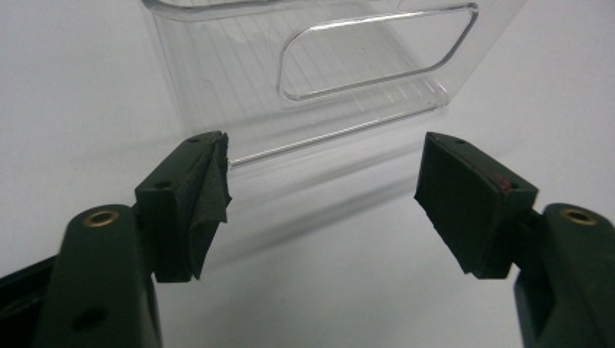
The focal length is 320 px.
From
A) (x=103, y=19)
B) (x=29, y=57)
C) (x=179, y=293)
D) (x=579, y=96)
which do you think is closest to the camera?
(x=179, y=293)

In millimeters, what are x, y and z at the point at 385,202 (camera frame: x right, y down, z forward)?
(38, 14, 155)

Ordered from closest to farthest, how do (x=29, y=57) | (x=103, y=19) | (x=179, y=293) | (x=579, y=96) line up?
(x=179, y=293) < (x=29, y=57) < (x=103, y=19) < (x=579, y=96)

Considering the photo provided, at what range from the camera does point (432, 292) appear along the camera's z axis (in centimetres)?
13.6

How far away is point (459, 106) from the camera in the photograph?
0.649 feet

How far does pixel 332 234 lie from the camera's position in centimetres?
14.2

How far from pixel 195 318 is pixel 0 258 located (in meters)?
0.074

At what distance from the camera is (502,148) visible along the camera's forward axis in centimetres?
18.6

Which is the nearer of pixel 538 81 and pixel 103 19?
pixel 103 19

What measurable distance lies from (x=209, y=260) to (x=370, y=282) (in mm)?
68

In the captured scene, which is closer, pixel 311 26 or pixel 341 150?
pixel 341 150

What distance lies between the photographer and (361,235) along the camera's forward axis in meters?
0.144

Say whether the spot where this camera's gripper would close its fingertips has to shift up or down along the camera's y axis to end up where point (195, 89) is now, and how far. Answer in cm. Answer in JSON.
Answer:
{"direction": "up", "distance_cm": 4.2}

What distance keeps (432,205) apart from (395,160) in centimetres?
6.9

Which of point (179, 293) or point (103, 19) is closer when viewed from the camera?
point (179, 293)

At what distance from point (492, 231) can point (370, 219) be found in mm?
73

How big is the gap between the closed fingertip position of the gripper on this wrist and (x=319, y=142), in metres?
0.060

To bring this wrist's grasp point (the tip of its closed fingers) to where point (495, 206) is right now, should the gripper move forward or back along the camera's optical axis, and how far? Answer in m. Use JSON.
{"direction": "back", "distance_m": 0.032}

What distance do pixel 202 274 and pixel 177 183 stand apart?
6.6 cm

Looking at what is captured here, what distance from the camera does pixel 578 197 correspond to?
17.5cm

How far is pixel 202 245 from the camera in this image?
0.282 feet

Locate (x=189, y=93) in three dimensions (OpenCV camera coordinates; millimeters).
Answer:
(-64, -44, 169)

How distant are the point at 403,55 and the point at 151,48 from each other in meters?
0.160

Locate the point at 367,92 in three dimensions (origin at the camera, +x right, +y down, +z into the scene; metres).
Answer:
(0.036, -0.050, 0.190)

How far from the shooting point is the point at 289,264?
132 millimetres

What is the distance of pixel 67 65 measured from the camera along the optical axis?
165 mm

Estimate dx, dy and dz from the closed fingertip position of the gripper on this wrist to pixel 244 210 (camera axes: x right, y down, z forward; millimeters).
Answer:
(-33, 21, 33)
